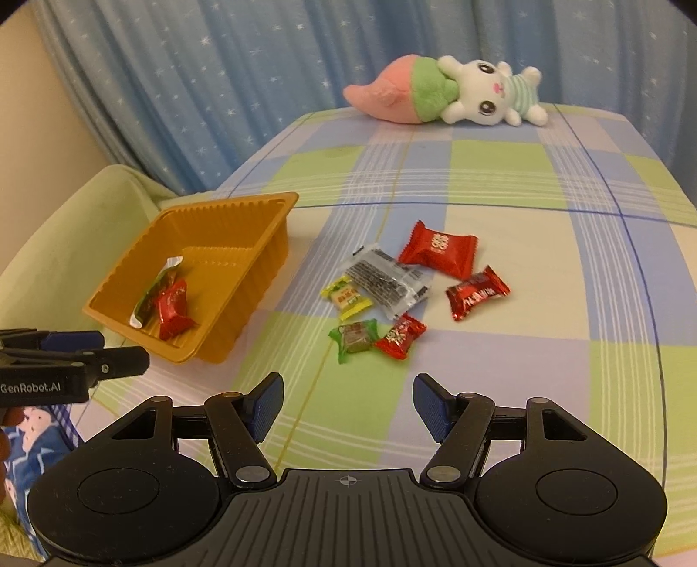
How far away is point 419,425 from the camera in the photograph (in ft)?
0.704

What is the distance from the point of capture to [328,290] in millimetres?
312

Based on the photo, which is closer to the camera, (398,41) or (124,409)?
(124,409)

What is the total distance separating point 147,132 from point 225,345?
1.206 meters

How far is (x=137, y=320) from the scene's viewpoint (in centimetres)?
34.9

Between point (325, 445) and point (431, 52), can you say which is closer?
point (325, 445)

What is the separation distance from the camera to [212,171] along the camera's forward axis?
1122 millimetres

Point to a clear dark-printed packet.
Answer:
(384,281)

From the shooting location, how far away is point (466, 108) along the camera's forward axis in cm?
44.8

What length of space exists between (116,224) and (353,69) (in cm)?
102.4

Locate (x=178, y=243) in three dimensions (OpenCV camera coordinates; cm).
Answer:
(-26.7, -9.2, 45.9)

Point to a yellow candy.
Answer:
[346,297]

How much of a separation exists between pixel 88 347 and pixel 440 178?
43.3 cm

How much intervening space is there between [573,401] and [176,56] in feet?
4.197

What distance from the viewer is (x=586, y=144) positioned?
1.213 ft

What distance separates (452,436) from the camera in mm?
71

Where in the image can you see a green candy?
(355, 338)

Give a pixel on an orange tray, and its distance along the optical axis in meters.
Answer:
(279, 244), 0.342 meters

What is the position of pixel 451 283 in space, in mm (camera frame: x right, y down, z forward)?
(94, -17, 286)

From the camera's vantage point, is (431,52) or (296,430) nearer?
(296,430)

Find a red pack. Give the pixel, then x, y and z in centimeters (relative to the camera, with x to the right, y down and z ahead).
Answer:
(438,249), at (8.2, -4.8, 28.5)

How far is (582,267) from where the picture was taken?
0.250 m
